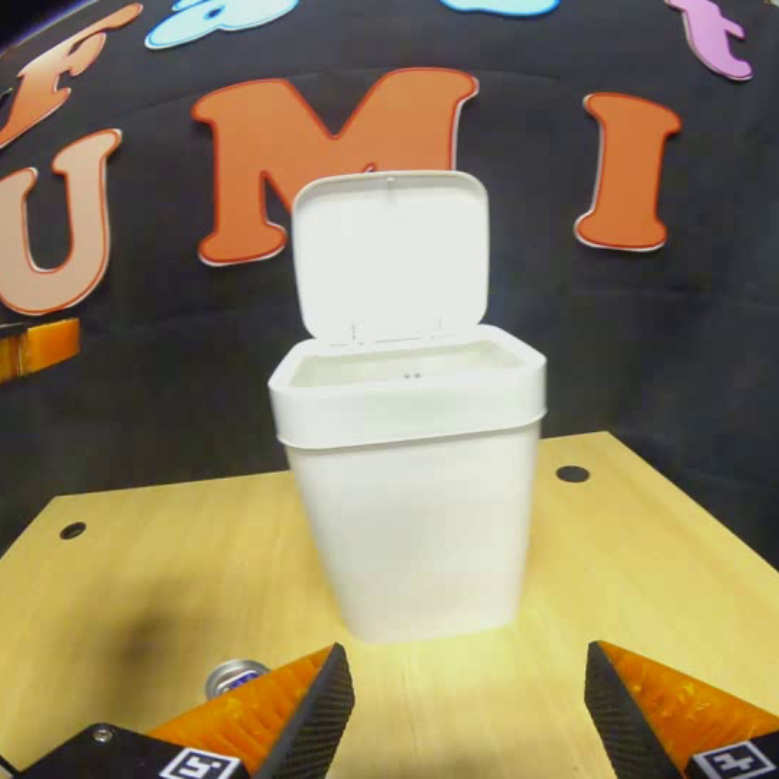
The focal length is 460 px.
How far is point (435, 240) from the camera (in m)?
0.402
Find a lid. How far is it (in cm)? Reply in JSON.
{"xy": [389, 226], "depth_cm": 38.6}
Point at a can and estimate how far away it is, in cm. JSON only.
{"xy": [234, 671], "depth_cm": 24.2}
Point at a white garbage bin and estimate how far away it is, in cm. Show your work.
Position in the image: (408, 389)
Endpoints: (273, 406), (544, 406)
Apparent span = 544 - 273 = 271 px
Actual span ≈ 17.8 cm
Depth = focal length · actual span / apparent span = 460 · 17.8 / 271 = 30.2 cm
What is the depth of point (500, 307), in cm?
60.2
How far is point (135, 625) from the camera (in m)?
0.387
